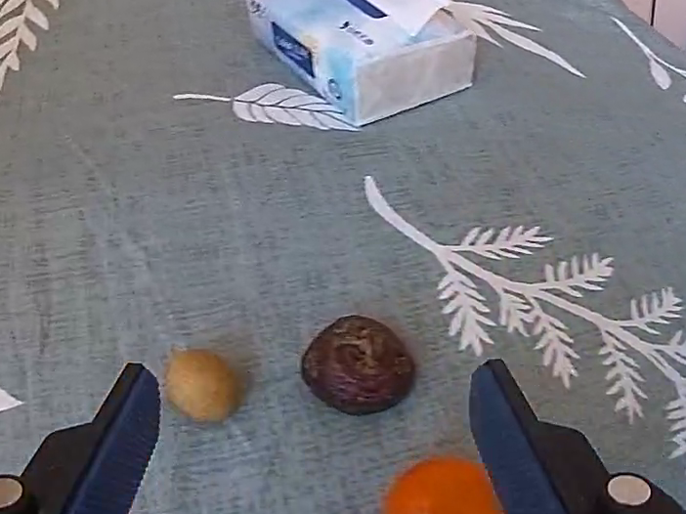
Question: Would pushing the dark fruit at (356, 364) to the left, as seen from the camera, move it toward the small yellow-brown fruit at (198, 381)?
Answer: yes

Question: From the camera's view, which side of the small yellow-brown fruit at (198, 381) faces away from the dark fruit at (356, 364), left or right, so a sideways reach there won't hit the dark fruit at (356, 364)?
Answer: left

